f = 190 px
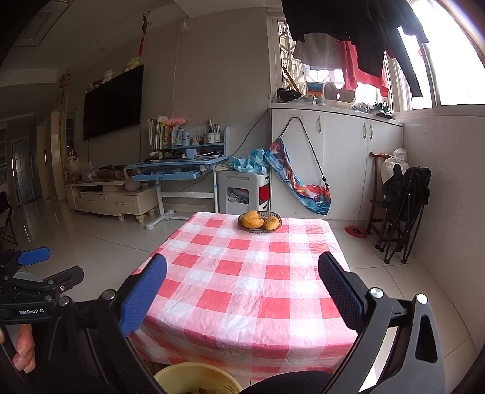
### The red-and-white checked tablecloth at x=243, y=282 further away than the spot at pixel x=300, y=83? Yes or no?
No.

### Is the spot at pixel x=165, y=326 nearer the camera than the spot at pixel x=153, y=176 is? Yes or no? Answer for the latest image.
Yes.

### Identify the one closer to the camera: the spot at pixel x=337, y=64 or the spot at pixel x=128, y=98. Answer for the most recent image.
The spot at pixel x=337, y=64.

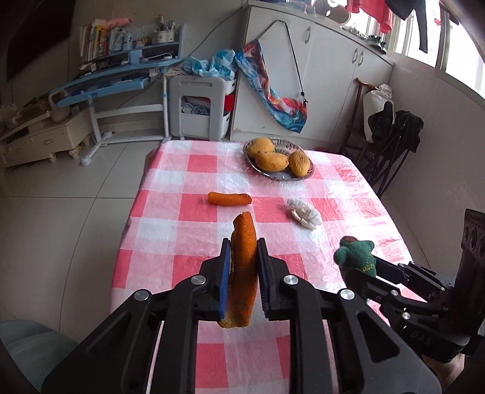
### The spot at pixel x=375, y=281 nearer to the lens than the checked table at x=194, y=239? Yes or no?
Yes.

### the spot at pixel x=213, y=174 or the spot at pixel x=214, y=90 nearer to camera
The spot at pixel x=213, y=174.

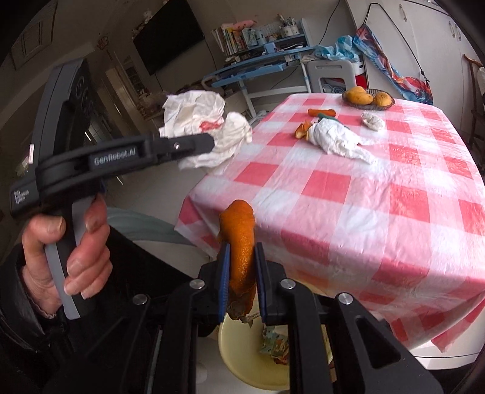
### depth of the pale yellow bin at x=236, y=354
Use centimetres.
Around 28cm.

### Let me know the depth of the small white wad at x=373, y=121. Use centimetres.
Around 26cm.

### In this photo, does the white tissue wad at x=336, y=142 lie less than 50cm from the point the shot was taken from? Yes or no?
Yes.

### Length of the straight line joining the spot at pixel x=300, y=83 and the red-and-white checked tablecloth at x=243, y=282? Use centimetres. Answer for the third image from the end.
Around 188cm.

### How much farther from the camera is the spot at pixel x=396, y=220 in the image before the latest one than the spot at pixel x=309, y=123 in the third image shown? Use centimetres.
68cm.

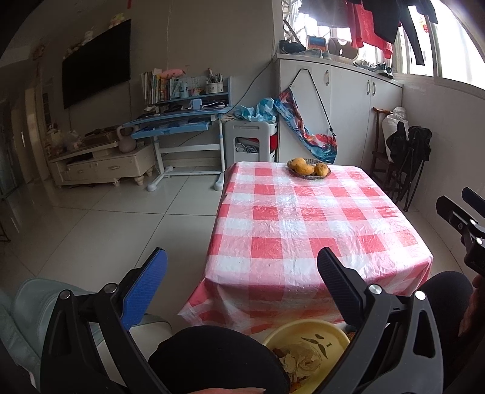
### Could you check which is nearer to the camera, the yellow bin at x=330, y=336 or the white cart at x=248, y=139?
The yellow bin.

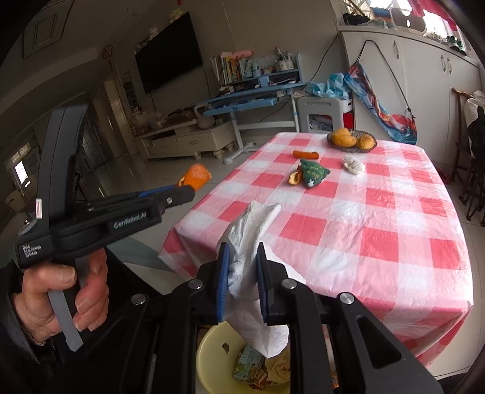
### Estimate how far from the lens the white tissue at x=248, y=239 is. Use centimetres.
Around 12cm.

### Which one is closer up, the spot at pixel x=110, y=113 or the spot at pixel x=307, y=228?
The spot at pixel x=307, y=228.

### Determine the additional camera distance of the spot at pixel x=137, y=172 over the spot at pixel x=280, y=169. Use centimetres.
Around 188cm.

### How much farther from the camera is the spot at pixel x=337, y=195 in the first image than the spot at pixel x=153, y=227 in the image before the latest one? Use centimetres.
34cm.

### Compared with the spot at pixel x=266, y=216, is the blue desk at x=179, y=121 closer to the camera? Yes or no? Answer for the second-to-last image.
No.

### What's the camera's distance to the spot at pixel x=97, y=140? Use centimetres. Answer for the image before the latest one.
Around 139cm.

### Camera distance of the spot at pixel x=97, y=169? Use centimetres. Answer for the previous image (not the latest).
Around 143cm.

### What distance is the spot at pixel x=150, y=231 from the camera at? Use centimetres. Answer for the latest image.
Around 112cm.

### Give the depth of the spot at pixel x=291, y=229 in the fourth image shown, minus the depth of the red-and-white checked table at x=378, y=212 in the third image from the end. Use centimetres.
21cm.

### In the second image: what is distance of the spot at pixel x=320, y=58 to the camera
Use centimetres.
Around 87cm.

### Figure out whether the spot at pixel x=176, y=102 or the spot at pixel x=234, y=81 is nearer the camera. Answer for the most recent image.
The spot at pixel x=234, y=81.

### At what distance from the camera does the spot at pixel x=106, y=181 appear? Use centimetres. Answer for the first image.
Around 159cm.

